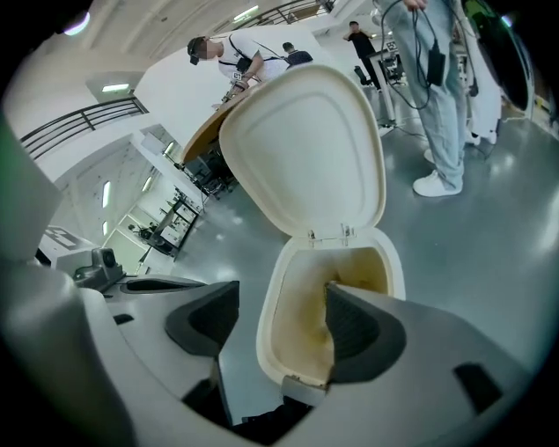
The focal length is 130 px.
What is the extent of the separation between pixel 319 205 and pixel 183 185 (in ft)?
10.446

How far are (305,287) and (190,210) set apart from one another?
9.529ft

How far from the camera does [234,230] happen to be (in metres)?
1.281

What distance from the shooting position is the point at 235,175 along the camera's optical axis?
187mm

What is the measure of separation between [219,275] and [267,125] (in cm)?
113.6

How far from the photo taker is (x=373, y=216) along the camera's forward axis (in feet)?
0.556

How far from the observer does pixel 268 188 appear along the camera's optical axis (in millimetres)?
196

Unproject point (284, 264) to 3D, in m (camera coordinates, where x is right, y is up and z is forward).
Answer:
(0.011, -0.084, 0.267)

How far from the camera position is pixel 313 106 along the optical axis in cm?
10.0

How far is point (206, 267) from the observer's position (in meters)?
1.190

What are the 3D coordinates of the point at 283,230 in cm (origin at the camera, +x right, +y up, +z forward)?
(0.7, -1.3, 25.6)

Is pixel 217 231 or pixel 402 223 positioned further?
pixel 217 231

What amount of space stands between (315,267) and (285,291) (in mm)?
107

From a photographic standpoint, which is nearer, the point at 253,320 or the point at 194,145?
the point at 194,145

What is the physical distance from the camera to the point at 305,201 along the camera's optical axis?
0.197 m

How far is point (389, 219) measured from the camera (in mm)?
531

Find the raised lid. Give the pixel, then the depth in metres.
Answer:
(305, 148), 0.136 metres

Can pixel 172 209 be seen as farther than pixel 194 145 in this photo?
Yes

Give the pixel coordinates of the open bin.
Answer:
[264, 341]
